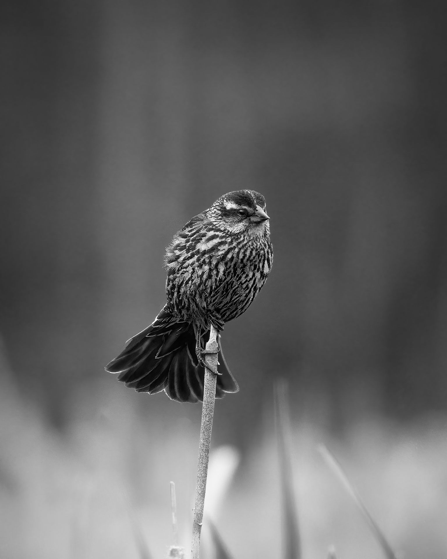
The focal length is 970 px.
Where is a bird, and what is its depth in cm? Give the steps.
Location: (200, 298)
Endpoints: (153, 392), (254, 191)
Apparent size = sqrt((254 - 153)**2 + (392 - 191)**2) = 225 px
Actual size ~ 16.0 cm
Distance from the camera = focal length * actual size / apparent size = 970 * 16.0 / 225 = 69.0 cm
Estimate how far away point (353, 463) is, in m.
0.938
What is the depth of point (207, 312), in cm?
68.3
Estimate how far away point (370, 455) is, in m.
0.946
